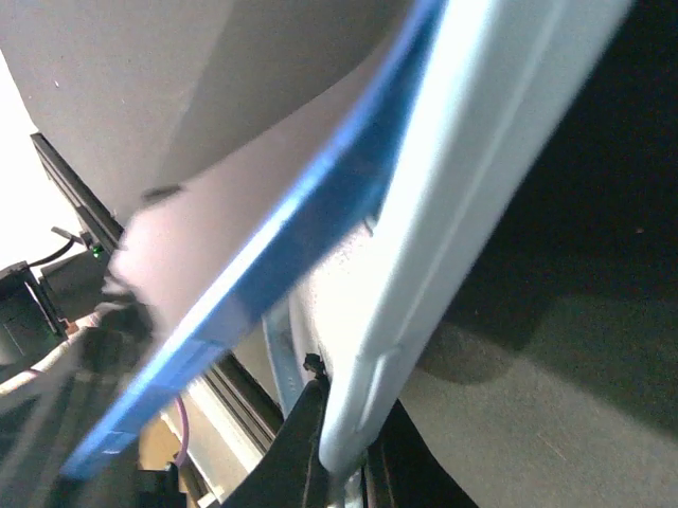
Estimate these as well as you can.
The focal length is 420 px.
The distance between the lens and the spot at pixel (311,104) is 10.8 centimetres.
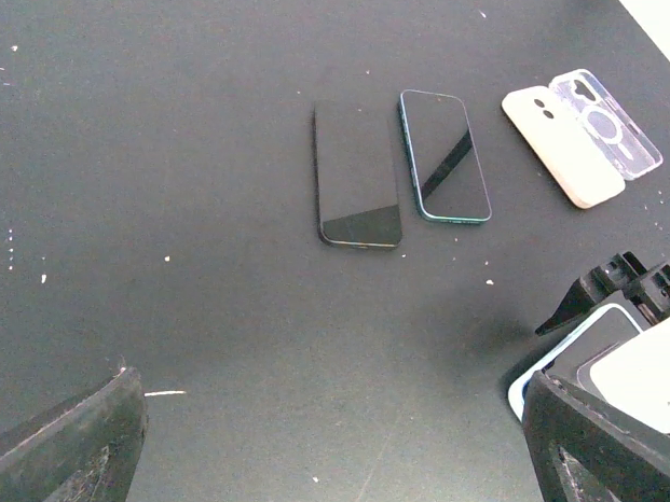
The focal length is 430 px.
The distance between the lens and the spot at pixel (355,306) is 31.6 centimetres.
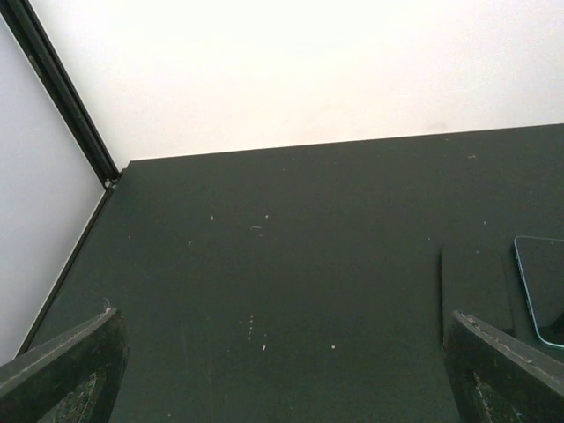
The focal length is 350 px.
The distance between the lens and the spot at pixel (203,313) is 41.4 centimetres.
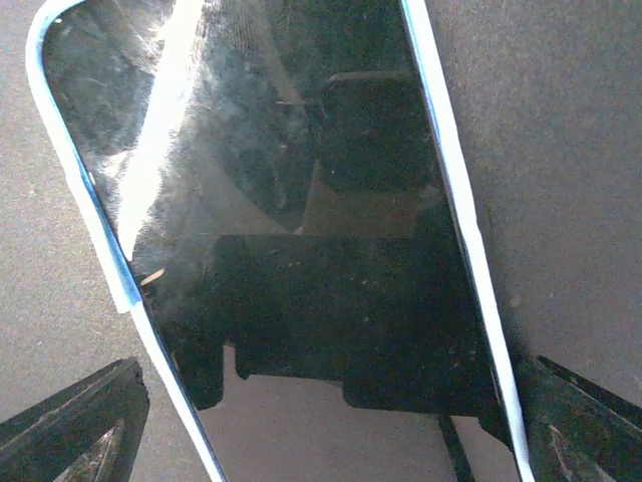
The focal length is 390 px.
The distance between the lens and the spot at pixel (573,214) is 8.3 centimetres.
